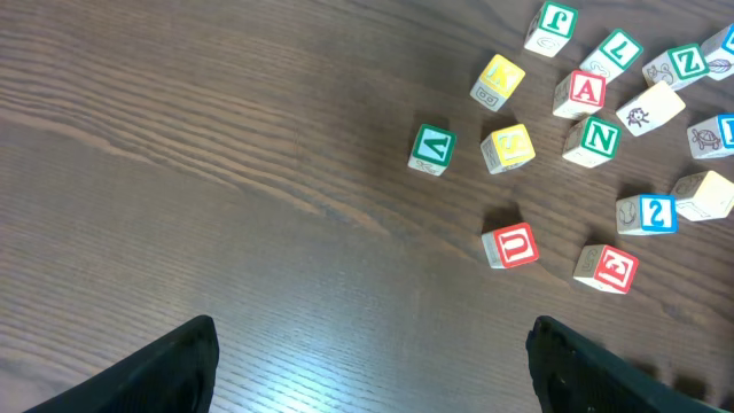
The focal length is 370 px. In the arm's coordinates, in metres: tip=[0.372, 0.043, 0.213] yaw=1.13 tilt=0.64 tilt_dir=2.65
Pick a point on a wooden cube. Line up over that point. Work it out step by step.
Wooden cube: pixel (510, 248)
Spot straight below the gripper: (358, 294)
Offset right in the image: about 0.117 m
Offset up in the image: about 0.038 m
Image right, in the arm's axes = (cos(yaw), sin(yaw)) = (cos(1.13), sin(1.13)) = (0.427, 0.904)
Image up, in the arm's axes = (-sin(yaw), cos(yaw)) = (-0.904, 0.427)
Move = offset right * image right + offset up * image up = 0.117 * (0.427, 0.904) + 0.038 * (-0.904, 0.427) = (0.016, 0.122) m
New position = tip + move = (0.372, 0.043) + (0.016, 0.122) = (0.388, 0.165) m
Distance to move = sqrt(0.016^2 + 0.122^2) = 0.123 m
Lined up before moving (within 0.02 m)? 0.123 >= 0.02, so no
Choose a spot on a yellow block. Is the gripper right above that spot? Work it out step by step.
Yellow block: pixel (502, 75)
Spot straight below the gripper: (358, 294)
Offset right in the image: about 0.118 m
Offset up in the image: about 0.182 m
Image right, in the arm's axes = (cos(yaw), sin(yaw)) = (cos(1.13), sin(1.13)) = (0.427, 0.904)
Image up, in the arm's axes = (-sin(yaw), cos(yaw)) = (-0.904, 0.427)
Move = offset right * image right + offset up * image up = 0.118 * (0.427, 0.904) + 0.182 * (-0.904, 0.427) = (-0.114, 0.184) m
New position = tip + move = (0.372, 0.043) + (-0.114, 0.184) = (0.258, 0.227) m
Distance to move = sqrt((-0.114)^2 + 0.184^2) = 0.216 m
Lined up (within 0.02 m)? 0.216 >= 0.02, so no
